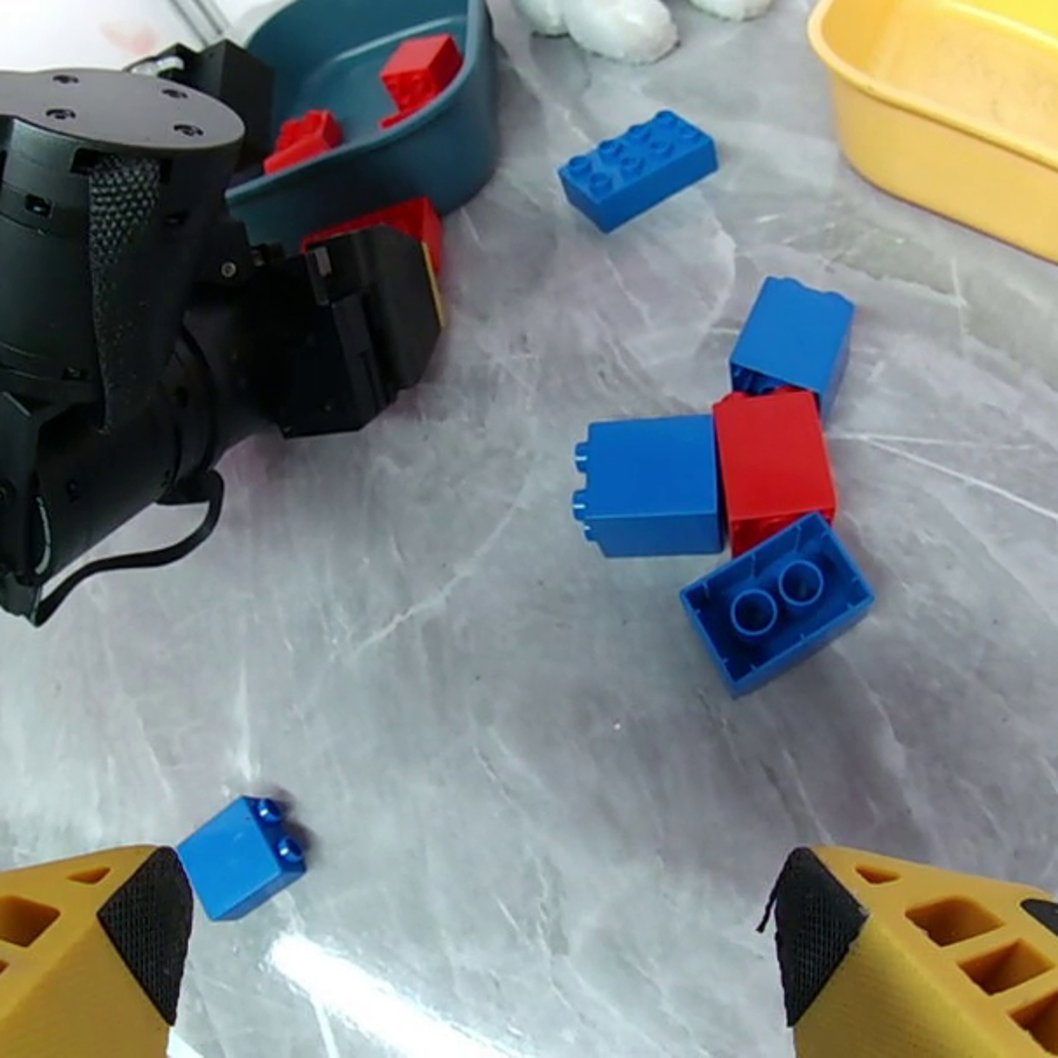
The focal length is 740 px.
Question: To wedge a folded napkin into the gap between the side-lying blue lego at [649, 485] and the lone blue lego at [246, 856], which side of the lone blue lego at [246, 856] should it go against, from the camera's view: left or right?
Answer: right

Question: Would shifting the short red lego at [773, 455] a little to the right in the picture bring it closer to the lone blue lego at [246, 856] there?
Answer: no

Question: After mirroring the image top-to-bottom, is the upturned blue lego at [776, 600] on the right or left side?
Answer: right

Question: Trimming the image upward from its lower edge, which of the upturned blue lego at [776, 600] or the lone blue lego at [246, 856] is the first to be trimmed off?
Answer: the lone blue lego

